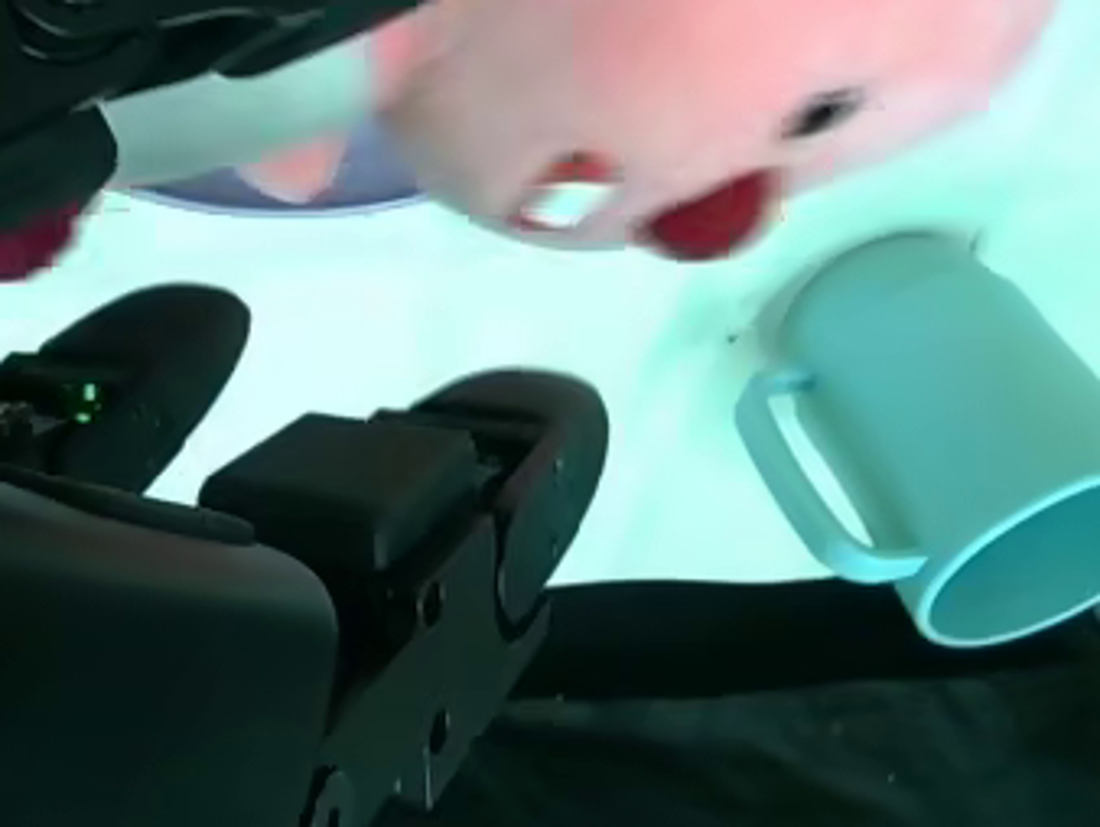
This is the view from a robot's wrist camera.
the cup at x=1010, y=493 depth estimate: 31 cm
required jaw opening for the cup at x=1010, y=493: 12 cm
